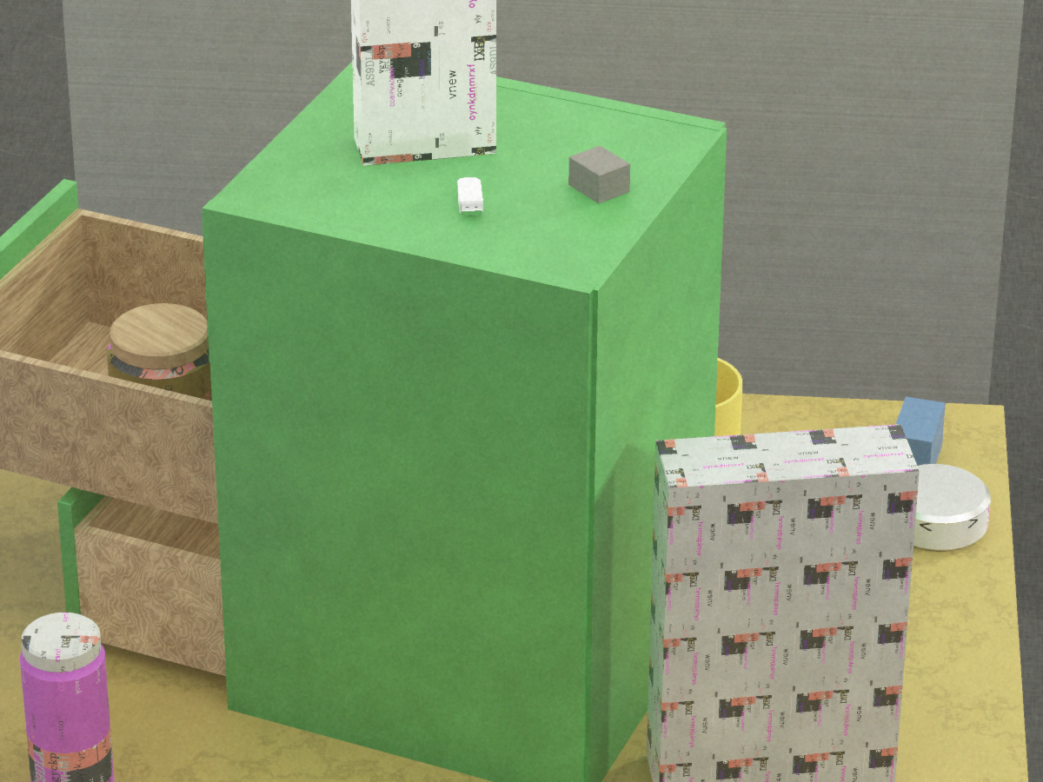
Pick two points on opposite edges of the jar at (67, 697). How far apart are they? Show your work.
Real size ≈ 6.0 cm
Endpoints: (23, 701), (107, 695)
Size in the image = sqrt((107 - 23)^2 + (701 - 695)^2) = 84 px
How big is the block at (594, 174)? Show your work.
Real size ≈ 4.4 cm
Endpoints: (568, 174), (629, 174)
Size in the image = 629 - 568 = 61 px
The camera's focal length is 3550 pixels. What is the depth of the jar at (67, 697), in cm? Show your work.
Depth = focal length * real size / size in the image = 3550 * 6.0 / 84 = 253.6 cm
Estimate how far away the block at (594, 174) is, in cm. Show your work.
Depth = focal length * real size / size in the image = 3550 * 4.4 / 61 = 256.1 cm
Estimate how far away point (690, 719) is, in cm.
258.6
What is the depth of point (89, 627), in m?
2.558
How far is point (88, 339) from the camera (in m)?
2.875
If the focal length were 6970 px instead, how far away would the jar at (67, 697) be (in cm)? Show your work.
Depth = focal length * real size / size in the image = 6970 * 6.0 / 84 = 497.9 cm
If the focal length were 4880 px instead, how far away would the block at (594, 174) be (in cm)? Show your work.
Depth = focal length * real size / size in the image = 4880 * 4.4 / 61 = 352.0 cm
